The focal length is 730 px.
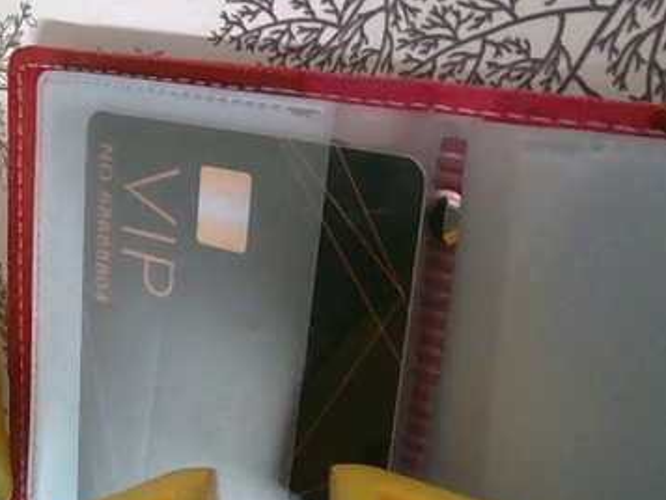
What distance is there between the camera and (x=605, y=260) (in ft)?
0.275

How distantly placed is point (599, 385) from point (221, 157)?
5.7 cm

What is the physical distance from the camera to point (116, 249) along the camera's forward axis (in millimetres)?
118

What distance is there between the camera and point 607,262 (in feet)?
0.275

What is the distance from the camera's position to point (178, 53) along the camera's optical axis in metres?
0.110

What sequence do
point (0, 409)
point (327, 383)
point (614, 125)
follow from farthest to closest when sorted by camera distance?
1. point (0, 409)
2. point (327, 383)
3. point (614, 125)

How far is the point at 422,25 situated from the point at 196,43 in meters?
0.036

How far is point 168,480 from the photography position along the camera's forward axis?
0.278 ft

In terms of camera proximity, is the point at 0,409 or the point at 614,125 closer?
the point at 614,125

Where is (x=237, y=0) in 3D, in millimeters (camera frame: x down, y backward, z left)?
(-36, -104, 14)

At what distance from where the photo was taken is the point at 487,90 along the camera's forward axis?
0.286ft

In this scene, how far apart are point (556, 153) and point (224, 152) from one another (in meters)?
0.045

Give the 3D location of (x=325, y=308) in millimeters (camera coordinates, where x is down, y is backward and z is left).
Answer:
(8, -101, 1)

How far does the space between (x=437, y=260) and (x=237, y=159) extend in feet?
0.104

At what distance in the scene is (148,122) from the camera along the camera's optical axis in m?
0.110

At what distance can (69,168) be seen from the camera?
0.120 metres

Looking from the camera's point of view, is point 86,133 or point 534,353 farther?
point 86,133

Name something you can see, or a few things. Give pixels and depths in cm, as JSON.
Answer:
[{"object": "card holder", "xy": [224, 69], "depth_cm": 10.3}, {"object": "credit card", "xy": [168, 314], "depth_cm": 11.5}]
